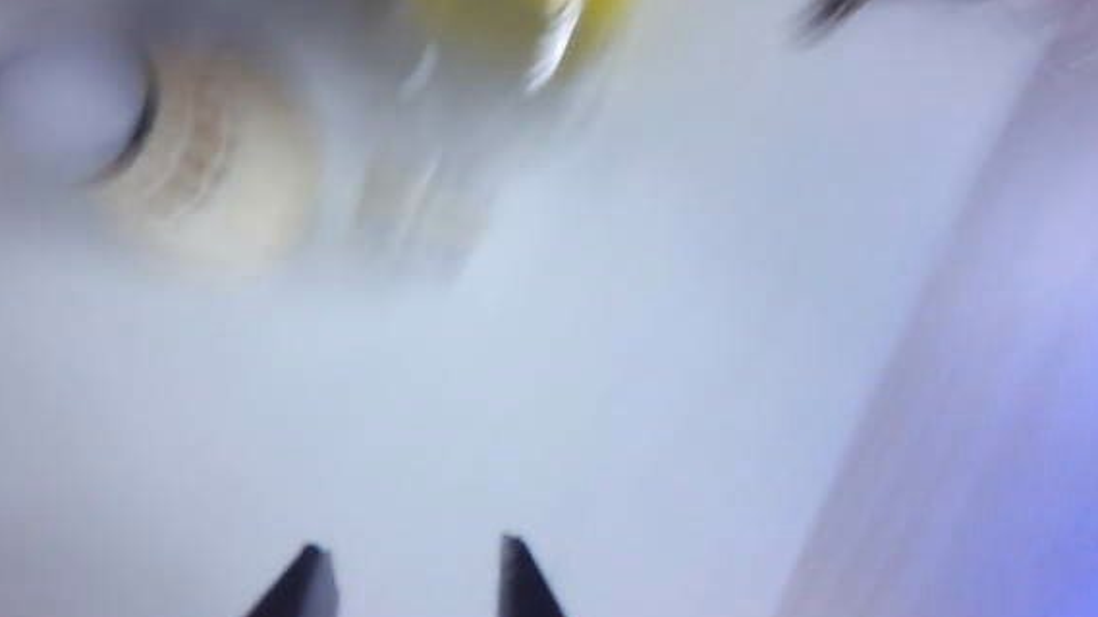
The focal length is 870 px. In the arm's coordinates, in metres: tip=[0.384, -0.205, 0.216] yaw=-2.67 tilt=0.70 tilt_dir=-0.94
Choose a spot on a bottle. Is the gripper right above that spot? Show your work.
Bottle: at (190, 145)
Spot straight below the gripper: (534, 457)
Gap right in the picture ~ -0.071 m
Gap up in the picture ~ 0.069 m
Picture right, in the arm's axes = (cos(yaw), sin(yaw)) = (cos(-2.67), sin(-2.67)) = (-0.891, -0.454)
Picture up, in the arm's axes = (-sin(yaw), cos(yaw)) = (0.454, -0.891)
Move = gap right * picture right + gap up * picture up = -0.071 * (-0.891, -0.454) + 0.069 * (0.454, -0.891) = (0.095, -0.029) m
New position = tip + move = (0.384, -0.205) + (0.095, -0.029) = (0.479, -0.234) m
Length of the move = sqrt(0.095**2 + (-0.029)**2) = 0.099 m
Lined up (within 0.02 m)? 0.099 >= 0.02, so no
